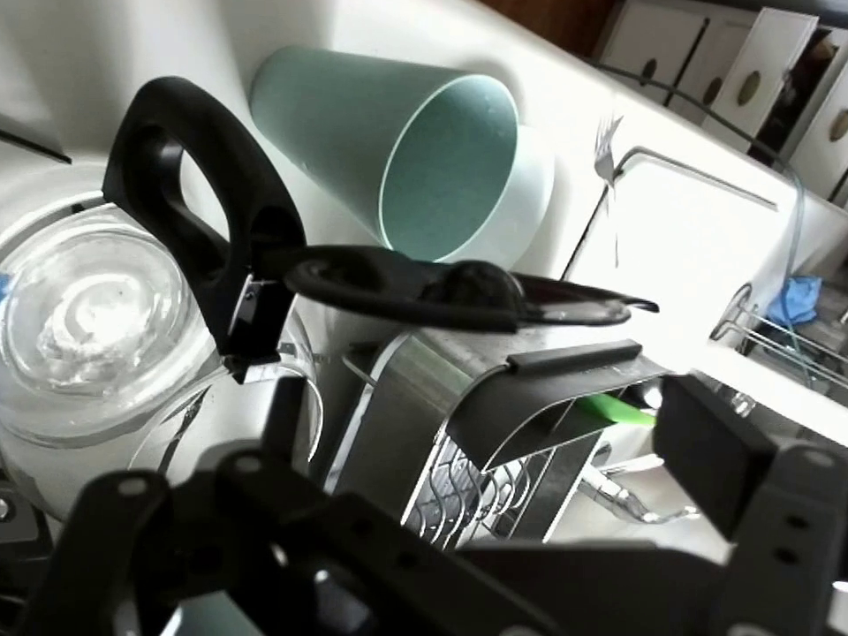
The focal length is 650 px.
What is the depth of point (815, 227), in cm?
130.4
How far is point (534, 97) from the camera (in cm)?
50.8
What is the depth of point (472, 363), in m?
0.46
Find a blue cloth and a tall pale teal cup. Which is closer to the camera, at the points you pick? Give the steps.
Blue cloth: pixel (799, 294), depth ≈ 137.3 cm
Tall pale teal cup: pixel (395, 131), depth ≈ 26.3 cm
Depths: 26.3 < 137.3
Answer: tall pale teal cup
